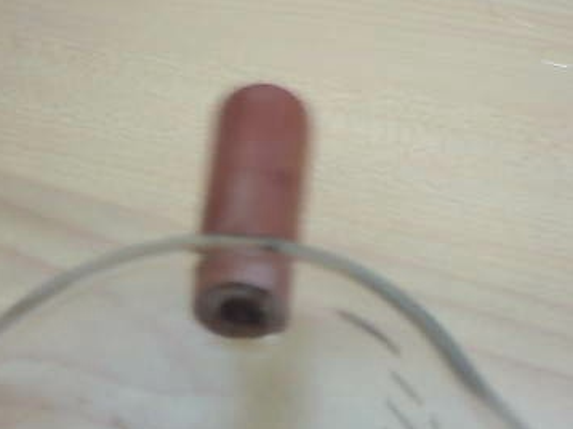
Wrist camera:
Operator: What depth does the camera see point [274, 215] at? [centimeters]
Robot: ~11.0 cm.
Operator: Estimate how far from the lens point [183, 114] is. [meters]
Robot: ~0.198 m.
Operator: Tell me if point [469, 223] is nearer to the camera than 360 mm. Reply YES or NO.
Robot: YES.
